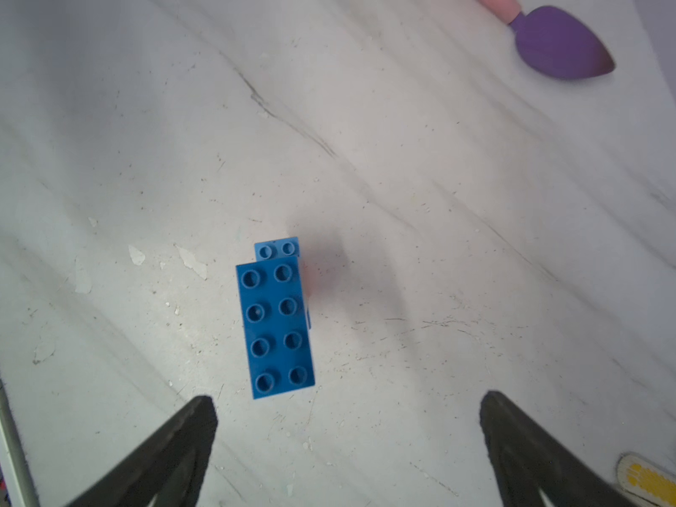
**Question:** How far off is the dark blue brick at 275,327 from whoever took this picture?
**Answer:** 14.5 cm.

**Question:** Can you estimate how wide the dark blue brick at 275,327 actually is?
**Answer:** 3.2 cm.

